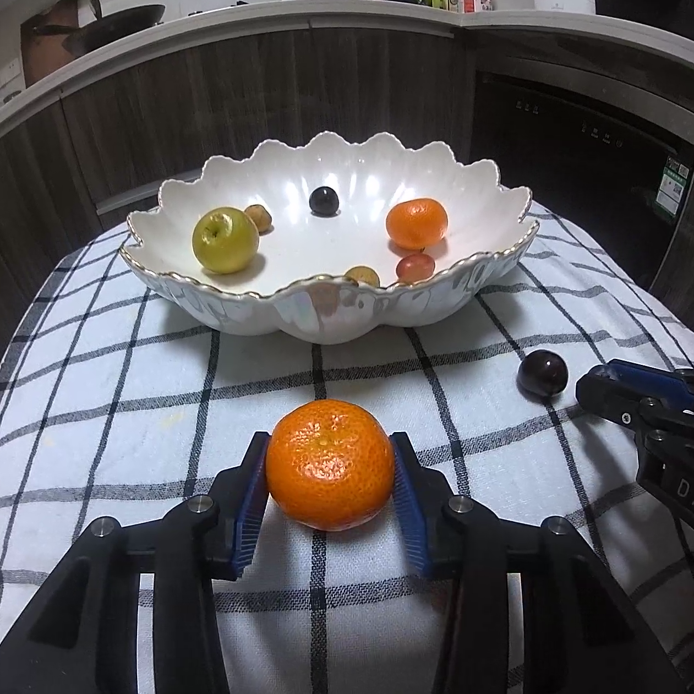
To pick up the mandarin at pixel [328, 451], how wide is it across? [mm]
40mm
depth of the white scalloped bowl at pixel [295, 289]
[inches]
4.7in
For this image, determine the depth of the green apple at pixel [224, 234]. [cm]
20.9cm
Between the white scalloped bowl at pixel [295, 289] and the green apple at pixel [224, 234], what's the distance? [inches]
4.8in
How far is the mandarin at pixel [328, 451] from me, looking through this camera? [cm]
9.8cm
